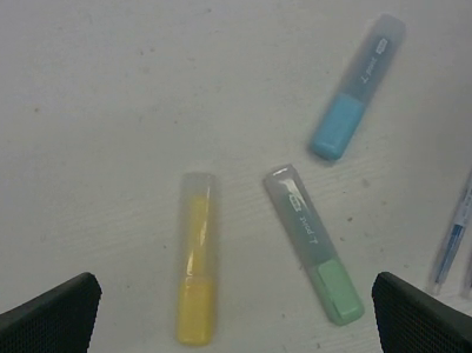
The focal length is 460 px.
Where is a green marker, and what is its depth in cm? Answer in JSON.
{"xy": [331, 279], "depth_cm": 31.1}
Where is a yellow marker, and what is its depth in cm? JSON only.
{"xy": [197, 299], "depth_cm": 30.7}
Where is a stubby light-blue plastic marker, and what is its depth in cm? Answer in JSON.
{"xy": [338, 125], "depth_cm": 31.9}
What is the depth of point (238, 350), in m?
0.318
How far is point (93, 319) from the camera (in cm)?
14.8
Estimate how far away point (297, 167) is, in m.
0.333
